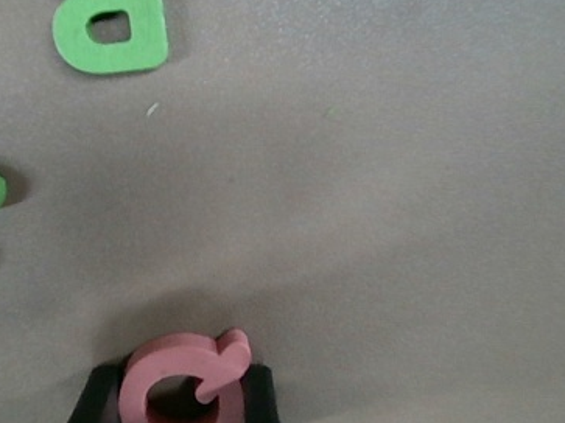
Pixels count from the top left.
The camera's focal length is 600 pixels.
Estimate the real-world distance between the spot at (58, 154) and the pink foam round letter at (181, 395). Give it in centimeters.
Roughly 6.9 centimeters in a straight line.
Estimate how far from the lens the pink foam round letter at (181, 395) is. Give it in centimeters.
Roughly 15.6 centimeters.
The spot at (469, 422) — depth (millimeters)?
The depth is 171 millimeters.
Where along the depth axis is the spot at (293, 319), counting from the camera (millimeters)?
I'd say 157 millimeters.
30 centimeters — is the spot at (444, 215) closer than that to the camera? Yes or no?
Yes
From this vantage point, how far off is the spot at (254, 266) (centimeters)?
It's roughly 15.3 centimeters from the lens.
